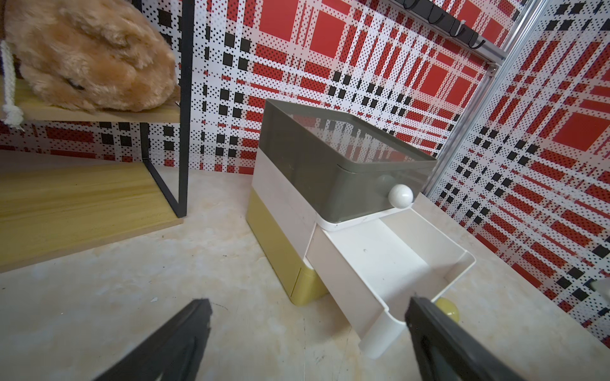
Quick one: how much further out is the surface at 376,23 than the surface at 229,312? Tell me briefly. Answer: 0.229 meters more distance.
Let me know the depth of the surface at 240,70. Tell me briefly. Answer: Estimated at 0.468 meters.
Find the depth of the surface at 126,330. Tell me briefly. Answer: Approximately 0.227 meters.
